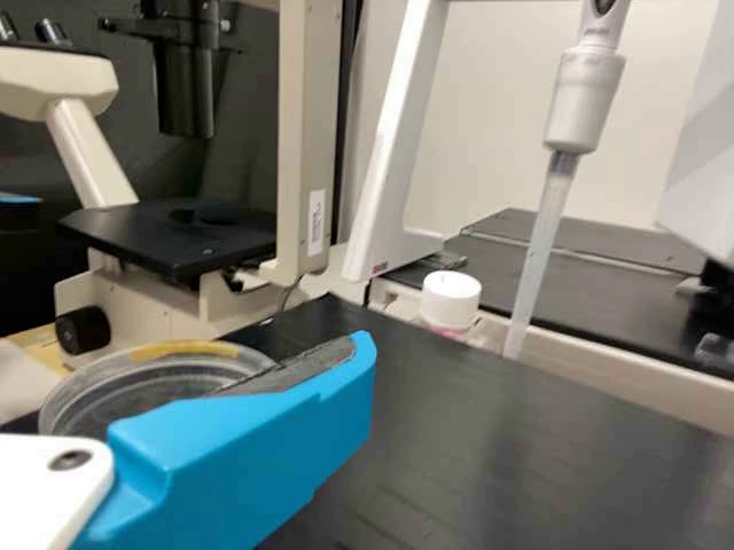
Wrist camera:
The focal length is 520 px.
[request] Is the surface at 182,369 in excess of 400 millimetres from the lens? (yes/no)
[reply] no
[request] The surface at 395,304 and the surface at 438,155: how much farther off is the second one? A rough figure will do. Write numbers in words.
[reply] seven hundred forty millimetres
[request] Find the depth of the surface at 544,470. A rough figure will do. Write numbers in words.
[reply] two hundred thirty-seven millimetres
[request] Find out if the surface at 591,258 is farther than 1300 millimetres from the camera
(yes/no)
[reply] no
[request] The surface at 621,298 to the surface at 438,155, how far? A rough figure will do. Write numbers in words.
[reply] seven hundred eighty-nine millimetres
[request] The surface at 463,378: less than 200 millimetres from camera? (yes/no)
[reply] no
